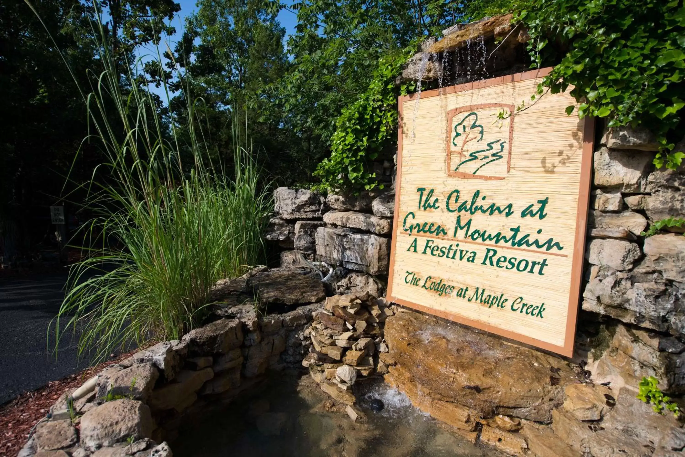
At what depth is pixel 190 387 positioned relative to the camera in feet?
7.67

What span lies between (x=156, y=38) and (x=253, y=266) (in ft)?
7.53

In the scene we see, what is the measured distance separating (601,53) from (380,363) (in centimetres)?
236

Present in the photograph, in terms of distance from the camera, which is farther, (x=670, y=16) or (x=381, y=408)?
(x=381, y=408)

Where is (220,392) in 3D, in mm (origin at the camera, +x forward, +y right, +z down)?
(2547, -833, 1116)

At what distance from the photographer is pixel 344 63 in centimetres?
531

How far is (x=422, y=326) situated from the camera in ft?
9.23

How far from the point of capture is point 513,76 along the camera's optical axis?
2.35 m

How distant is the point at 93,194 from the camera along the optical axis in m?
2.42

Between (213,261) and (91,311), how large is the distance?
85cm

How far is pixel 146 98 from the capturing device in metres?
2.50

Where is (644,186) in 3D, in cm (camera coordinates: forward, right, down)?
(199, 161, -22)

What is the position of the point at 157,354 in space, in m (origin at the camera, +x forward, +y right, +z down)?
(2.24, -1.11, 0.76)

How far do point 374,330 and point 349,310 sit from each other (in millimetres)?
251

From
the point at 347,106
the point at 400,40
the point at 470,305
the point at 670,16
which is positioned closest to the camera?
the point at 670,16

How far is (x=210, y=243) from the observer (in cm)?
300

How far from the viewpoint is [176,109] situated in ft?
27.8

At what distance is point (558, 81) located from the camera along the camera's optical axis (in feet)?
7.27

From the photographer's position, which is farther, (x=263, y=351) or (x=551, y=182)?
(x=263, y=351)

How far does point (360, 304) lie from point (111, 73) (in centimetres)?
226

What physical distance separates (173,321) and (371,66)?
4.08 meters

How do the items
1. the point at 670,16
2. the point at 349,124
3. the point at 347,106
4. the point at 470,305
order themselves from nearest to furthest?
the point at 670,16 → the point at 470,305 → the point at 349,124 → the point at 347,106

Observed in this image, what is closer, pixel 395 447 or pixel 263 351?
pixel 395 447
